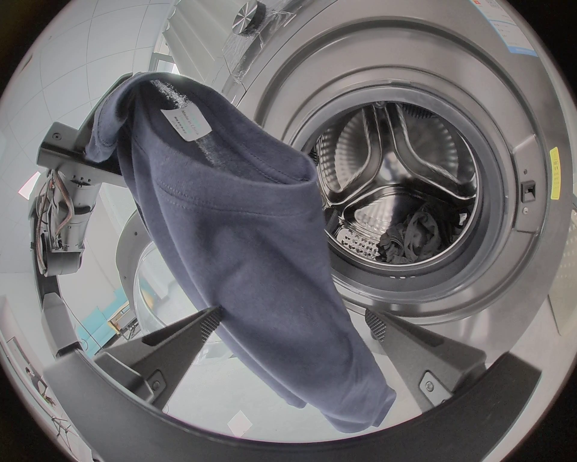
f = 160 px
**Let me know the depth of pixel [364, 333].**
~33.9 centimetres

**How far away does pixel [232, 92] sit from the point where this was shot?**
~18.9 centimetres

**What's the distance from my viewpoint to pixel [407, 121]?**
~27.6 centimetres

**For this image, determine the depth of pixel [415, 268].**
~24.2 centimetres

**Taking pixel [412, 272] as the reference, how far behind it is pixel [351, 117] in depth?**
~12.2 centimetres

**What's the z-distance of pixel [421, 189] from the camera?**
~33.7 centimetres

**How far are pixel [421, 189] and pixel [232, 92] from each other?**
~48.4 centimetres

